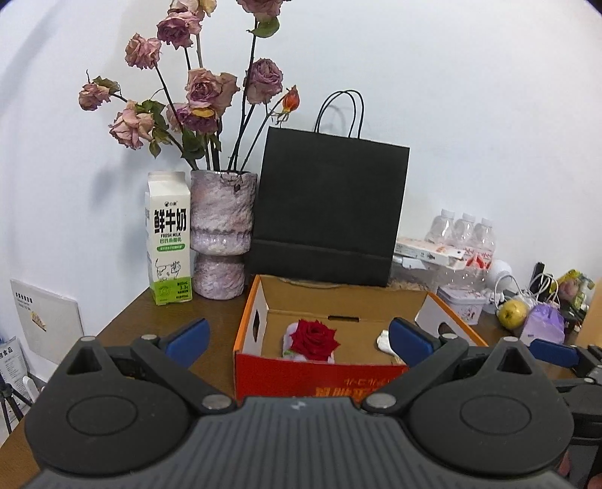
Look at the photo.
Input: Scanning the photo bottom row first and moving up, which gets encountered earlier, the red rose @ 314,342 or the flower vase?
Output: The red rose
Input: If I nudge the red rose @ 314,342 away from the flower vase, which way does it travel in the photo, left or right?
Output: Right
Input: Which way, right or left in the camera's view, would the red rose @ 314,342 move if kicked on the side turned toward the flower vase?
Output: Right
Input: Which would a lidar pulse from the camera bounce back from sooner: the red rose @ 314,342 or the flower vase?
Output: The red rose
